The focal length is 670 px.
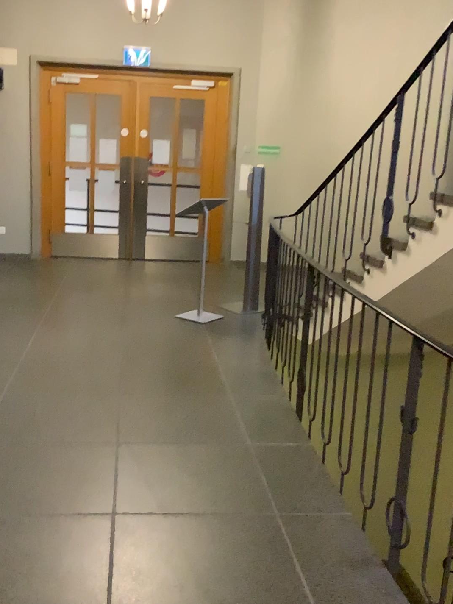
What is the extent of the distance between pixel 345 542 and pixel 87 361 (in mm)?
2351

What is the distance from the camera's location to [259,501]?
2.93 m

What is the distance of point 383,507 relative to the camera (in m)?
2.63

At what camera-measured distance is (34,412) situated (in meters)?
3.66

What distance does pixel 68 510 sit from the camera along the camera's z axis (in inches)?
108

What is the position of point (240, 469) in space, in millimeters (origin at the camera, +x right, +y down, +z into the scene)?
(65, 790, 3217)

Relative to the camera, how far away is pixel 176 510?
2.80 metres

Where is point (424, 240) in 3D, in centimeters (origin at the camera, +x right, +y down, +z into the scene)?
(117, -36, 404)

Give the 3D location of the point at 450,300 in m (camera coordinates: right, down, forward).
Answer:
(1.43, -0.01, 4.39)

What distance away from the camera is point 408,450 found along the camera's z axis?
2.43 m

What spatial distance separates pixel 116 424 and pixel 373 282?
2040 millimetres

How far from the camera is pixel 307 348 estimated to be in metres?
3.92

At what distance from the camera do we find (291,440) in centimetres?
359

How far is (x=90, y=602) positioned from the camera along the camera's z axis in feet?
7.27
